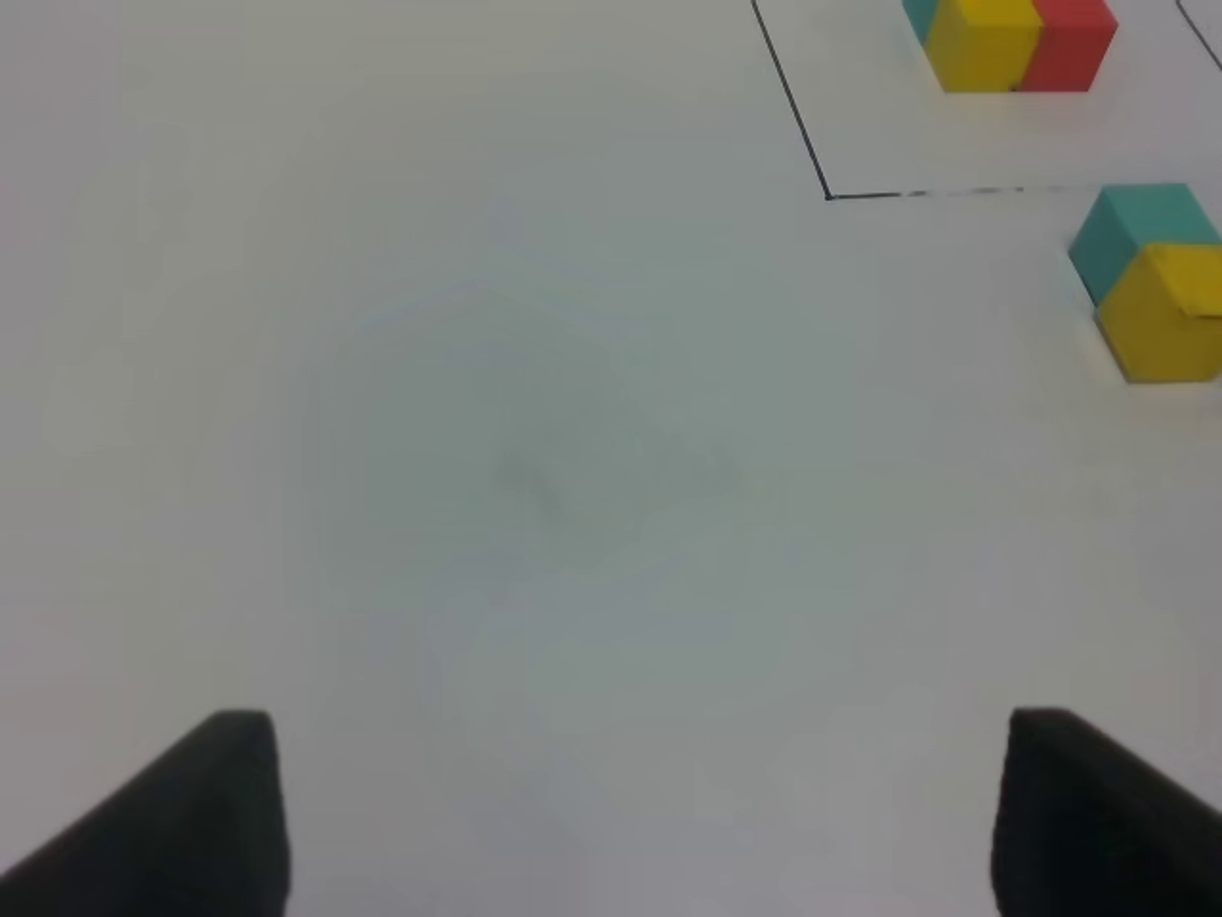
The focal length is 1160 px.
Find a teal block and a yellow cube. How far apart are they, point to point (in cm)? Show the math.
Teal block: pixel (1131, 218), depth ≈ 47.6 cm
Yellow cube: pixel (1159, 316), depth ≈ 44.6 cm
Offset in the image plane ≈ 4.3 cm
Depth offset = 47.6 − 44.6 = 3.0 cm
Distance = √(offset in the image plane² + depth offset²) = √(4.3² + 3.0²) = 5.2 cm
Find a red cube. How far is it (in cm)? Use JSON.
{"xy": [1079, 27], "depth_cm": 55.0}
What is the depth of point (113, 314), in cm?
45.4
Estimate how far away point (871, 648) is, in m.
0.388
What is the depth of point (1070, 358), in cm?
47.3
